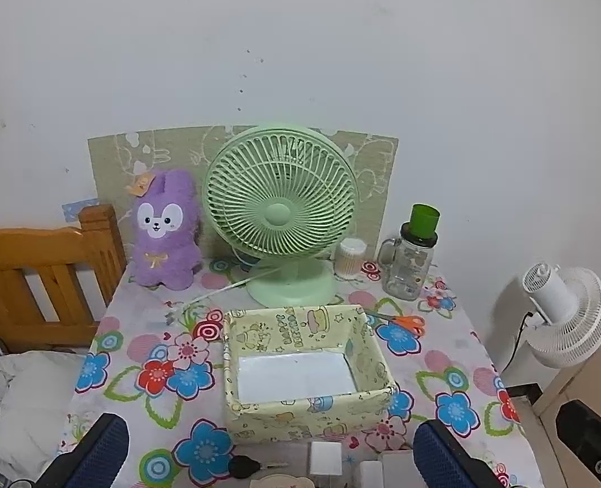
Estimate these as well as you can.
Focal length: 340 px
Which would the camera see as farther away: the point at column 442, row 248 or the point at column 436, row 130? The more distant is the point at column 442, row 248.
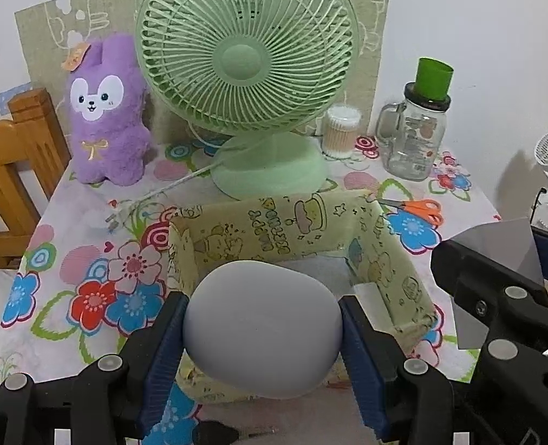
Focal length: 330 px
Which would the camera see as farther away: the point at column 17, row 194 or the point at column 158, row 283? The more distant is the point at column 17, row 194.
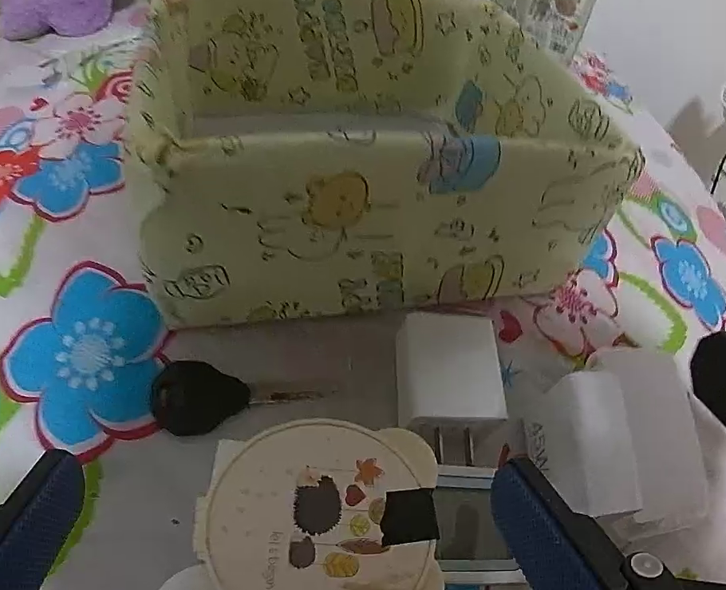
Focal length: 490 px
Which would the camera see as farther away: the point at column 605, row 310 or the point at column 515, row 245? The more distant is the point at column 605, row 310.
